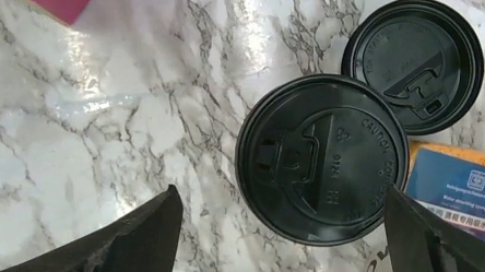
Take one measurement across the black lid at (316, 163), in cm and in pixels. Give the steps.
Real size ≈ 8.5 cm
Endpoints: (275, 230), (365, 87)
Size in pixels = √((365 - 275)² + (230 - 87)²) = 169 px
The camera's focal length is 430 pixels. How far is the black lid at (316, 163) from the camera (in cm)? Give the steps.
Depth = focal length · real size / size in pixels = 430 · 8.5 / 169 = 21.6 cm
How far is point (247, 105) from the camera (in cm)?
32.3
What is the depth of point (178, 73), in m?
0.315
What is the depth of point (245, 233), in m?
0.333
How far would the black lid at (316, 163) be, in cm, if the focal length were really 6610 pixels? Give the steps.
Depth = focal length · real size / size in pixels = 6610 · 8.5 / 169 = 332.5 cm
